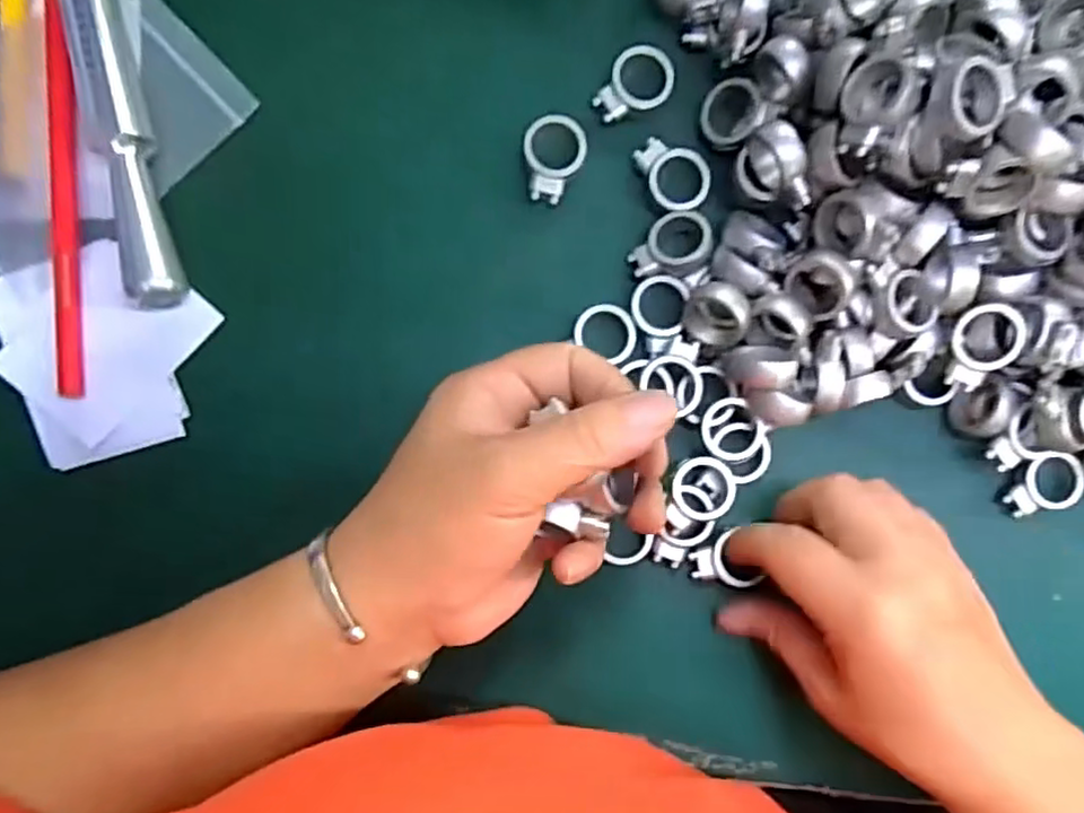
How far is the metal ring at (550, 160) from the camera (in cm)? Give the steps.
Edge pixels: (554, 114), (554, 207)
Physical span ≈ 3.8 cm
Span in the image = 207 − 114 = 93 px
Focal length ≈ 740 px
Distance from the camera = focal length × physical span / span in the image = 740 × 3.8 / 93 = 30.2 cm
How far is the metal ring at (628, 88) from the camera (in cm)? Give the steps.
Edge pixels: (592, 97), (670, 97)
Physical span ≈ 3.2 cm
Span in the image = 670 − 592 = 78 px
Distance from the camera = focal length × physical span / span in the image = 740 × 3.2 / 78 = 30.4 cm
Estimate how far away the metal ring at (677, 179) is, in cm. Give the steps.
Edge pixels: (637, 169), (710, 169)
Physical span ≈ 3.0 cm
Span in the image = 710 − 637 = 73 px
Distance from the camera = focal length × physical span / span in the image = 740 × 3.0 / 73 = 30.4 cm
